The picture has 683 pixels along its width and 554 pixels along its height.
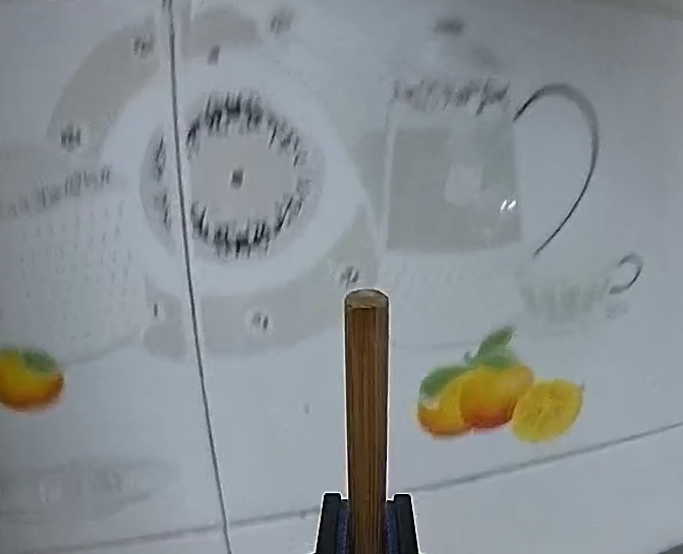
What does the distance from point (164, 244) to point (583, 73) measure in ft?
0.68

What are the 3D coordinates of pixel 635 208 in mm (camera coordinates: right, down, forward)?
(153, -39, 303)

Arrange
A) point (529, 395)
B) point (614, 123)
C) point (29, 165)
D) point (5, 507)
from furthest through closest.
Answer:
1. point (529, 395)
2. point (614, 123)
3. point (5, 507)
4. point (29, 165)

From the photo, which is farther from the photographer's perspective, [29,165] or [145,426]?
[145,426]

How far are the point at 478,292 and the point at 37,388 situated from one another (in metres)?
0.20

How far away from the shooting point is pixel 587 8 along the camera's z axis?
270 mm

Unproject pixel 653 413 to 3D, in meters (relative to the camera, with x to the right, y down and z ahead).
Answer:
(0.191, 0.080, 0.343)

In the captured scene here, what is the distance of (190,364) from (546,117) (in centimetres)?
19.6

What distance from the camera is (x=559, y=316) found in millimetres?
306

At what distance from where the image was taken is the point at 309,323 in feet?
0.89

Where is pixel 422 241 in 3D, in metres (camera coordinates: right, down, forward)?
(0.036, -0.016, 0.276)

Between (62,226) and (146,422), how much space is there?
93 millimetres

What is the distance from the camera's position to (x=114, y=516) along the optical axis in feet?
0.88

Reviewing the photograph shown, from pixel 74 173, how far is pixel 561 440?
0.922 feet

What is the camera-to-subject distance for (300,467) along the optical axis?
287 millimetres

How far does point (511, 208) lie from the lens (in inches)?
11.20

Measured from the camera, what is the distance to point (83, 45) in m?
0.22

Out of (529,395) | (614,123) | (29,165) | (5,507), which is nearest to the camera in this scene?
(29,165)

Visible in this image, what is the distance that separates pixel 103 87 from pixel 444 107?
14.2 cm

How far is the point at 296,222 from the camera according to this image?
0.26 meters

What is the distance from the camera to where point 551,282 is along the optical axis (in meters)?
0.30

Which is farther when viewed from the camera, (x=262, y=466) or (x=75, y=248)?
(x=262, y=466)

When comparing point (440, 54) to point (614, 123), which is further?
point (614, 123)
